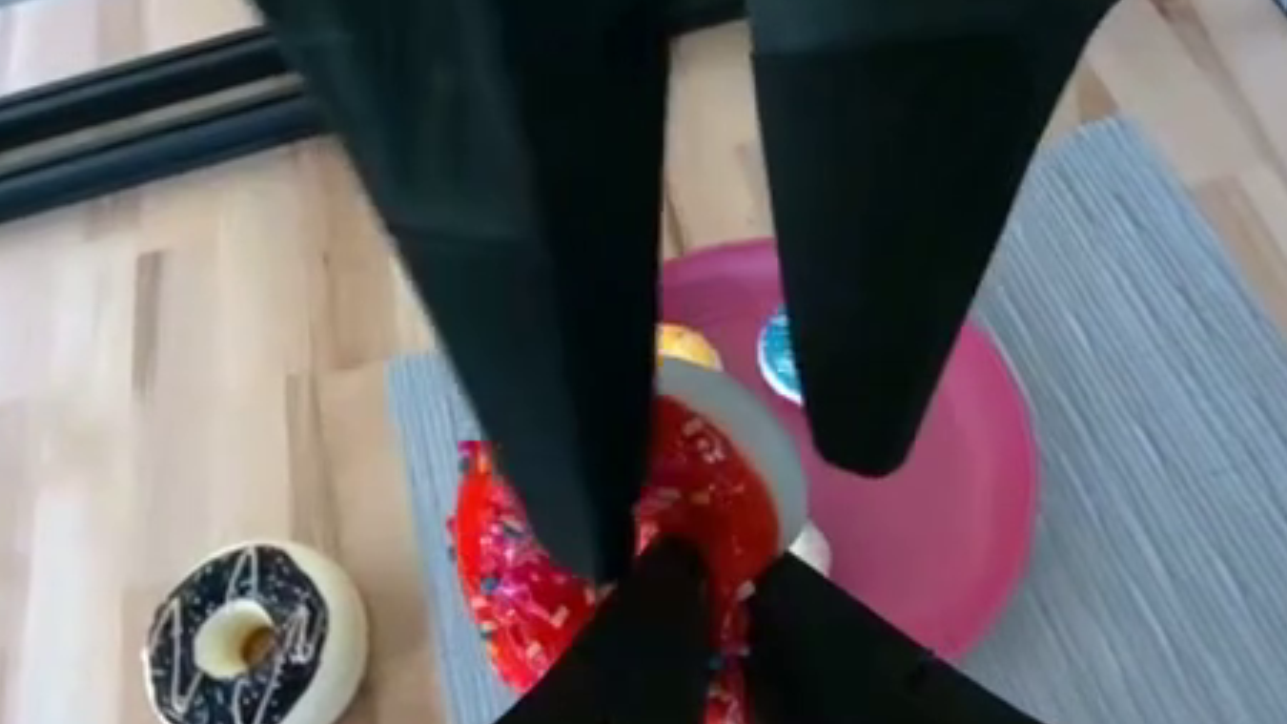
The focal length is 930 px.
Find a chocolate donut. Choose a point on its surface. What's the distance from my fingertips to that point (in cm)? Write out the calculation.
Where the fingertips would meet: at (735, 579), depth ≈ 11.0 cm
Chocolate donut: at (255, 639), depth ≈ 35.2 cm
Forward = object depth - fingertip depth = 35.2 - 11.0 = 24.2 cm
Right of the fingertips ≈ -16.0 cm
Down from the fingertips ≈ 6.6 cm
Distance = sqrt(forward^2 + right^2 + down^2) = sqrt(24.2^2 + (-16.0)^2 + 6.6^2) = 29.8 cm
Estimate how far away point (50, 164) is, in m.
0.50
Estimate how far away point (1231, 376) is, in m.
0.36
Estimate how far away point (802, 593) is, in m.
0.09
